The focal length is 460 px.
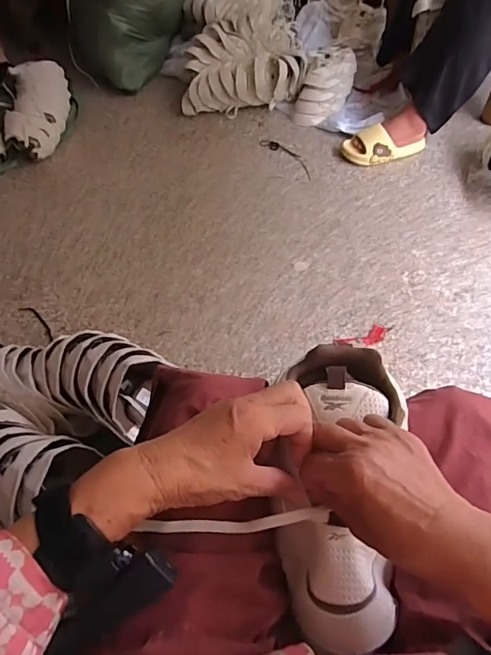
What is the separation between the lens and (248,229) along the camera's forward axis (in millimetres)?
1178

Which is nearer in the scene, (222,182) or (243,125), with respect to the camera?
(222,182)

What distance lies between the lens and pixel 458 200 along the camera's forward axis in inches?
48.53

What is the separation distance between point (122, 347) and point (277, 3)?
1.473 m

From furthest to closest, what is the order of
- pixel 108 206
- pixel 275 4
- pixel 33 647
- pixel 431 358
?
pixel 275 4, pixel 108 206, pixel 431 358, pixel 33 647

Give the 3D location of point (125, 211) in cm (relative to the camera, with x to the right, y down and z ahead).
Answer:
(-32.0, -31.0, 122.2)

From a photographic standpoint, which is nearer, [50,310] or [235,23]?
[50,310]

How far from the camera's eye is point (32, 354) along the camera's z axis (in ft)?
2.742

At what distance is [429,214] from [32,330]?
3.348ft

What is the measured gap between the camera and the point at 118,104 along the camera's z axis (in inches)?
60.16

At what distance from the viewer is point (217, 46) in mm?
1475

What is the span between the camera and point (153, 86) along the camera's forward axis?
5.226 ft

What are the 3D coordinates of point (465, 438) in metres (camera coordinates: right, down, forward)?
(0.191, 0.096, 0.397)

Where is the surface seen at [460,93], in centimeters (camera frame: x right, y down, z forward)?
(59.6, -65.0, 126.7)

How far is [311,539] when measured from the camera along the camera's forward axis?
0.358 metres

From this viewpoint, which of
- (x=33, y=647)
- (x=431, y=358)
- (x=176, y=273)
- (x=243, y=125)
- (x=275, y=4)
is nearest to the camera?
(x=33, y=647)

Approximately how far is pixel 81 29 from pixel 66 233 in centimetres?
81.3

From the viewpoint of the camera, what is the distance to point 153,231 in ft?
3.882

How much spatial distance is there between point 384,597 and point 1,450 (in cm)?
60.3

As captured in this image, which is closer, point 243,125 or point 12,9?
point 243,125

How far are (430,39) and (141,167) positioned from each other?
859mm

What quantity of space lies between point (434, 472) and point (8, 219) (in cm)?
123.1

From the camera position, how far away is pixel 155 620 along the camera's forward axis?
32.4 cm
